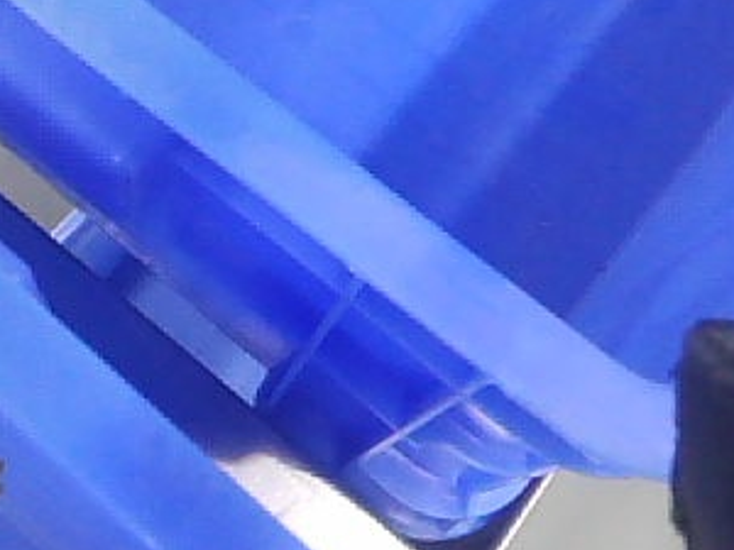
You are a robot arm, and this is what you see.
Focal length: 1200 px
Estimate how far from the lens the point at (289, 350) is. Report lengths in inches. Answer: About 10.2 inches.
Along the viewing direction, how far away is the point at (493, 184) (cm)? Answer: About 37.4 centimeters.
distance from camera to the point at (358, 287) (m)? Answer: About 0.201 meters.
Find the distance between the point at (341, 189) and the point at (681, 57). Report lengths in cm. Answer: About 24.0 centimeters.
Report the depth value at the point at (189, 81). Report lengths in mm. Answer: About 194 millimeters.
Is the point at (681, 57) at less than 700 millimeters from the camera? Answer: Yes.
